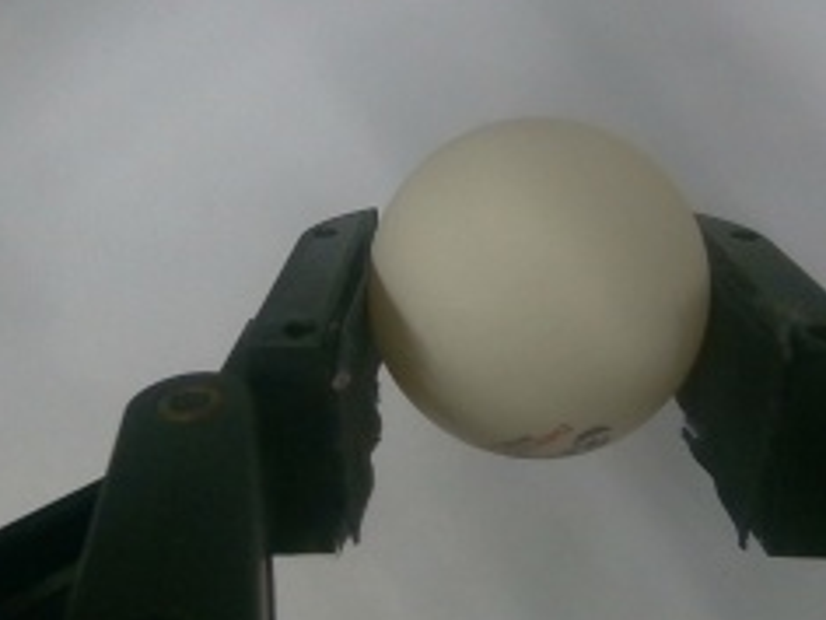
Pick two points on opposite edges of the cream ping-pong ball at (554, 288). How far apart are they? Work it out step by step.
True size ≈ 3.8 cm
Opposite edges: (376, 288), (705, 288)
Size in the image = 705 - 376 = 329 px
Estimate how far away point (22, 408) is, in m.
0.20
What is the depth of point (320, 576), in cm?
19.0
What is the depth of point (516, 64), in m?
0.20
